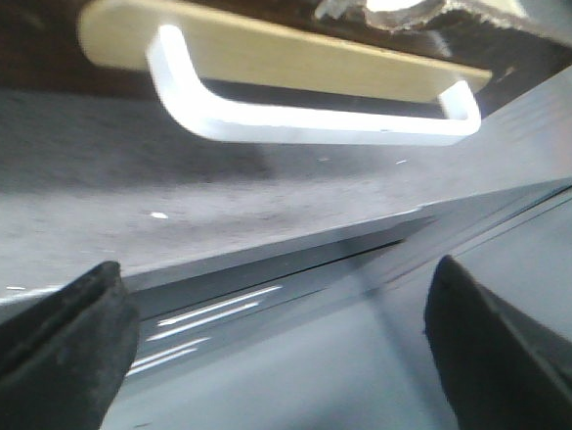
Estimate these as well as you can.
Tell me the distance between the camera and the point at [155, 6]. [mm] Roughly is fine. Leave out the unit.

131

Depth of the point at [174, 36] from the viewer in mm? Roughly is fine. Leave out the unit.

140

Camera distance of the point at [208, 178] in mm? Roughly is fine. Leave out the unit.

317

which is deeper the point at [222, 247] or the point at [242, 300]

point at [242, 300]

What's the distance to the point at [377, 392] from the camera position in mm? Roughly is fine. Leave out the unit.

1403

